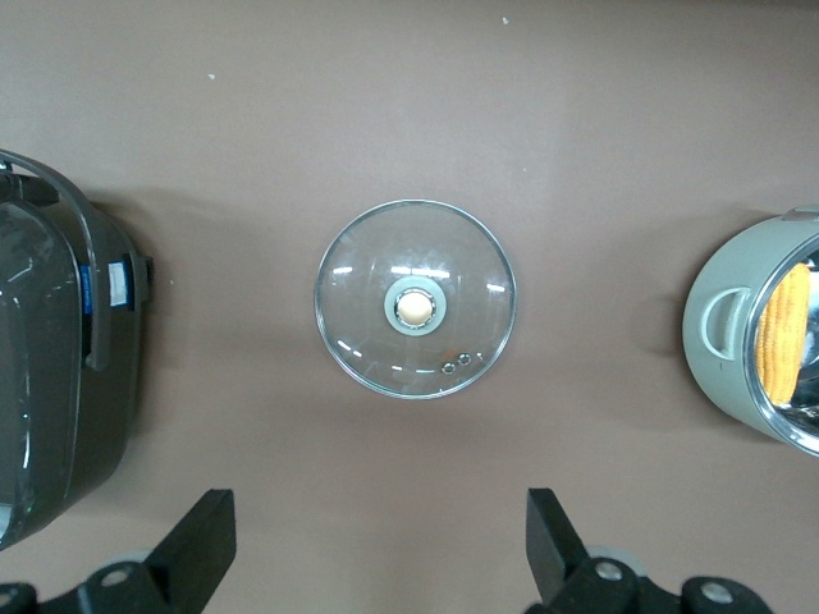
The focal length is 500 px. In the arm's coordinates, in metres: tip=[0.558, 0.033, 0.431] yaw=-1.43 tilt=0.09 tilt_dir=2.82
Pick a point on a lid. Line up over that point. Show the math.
Lid: at (416, 291)
Going straight down, the gripper lands at: (418, 307)
Error right in the image ≈ -0.001 m
Error up in the image ≈ 0.018 m
Image right, in the arm's axes = (cos(yaw), sin(yaw)) = (cos(-1.43), sin(-1.43)) = (0.140, -0.990)
Image up, in the arm's axes = (-sin(yaw), cos(yaw)) = (0.990, 0.140)
Move = error right × image right + error up × image up = -0.001 × (0.140, -0.990) + 0.018 × (0.990, 0.140) = (0.018, 0.004) m
Goal = tip + move = (0.558, 0.033) + (0.018, 0.004) = (0.576, 0.037) m
Length of the move = √(0.018² + 0.004²) = 0.018 m
Lined up already (within 0.02 m)? 0.018 < 0.02, so yes
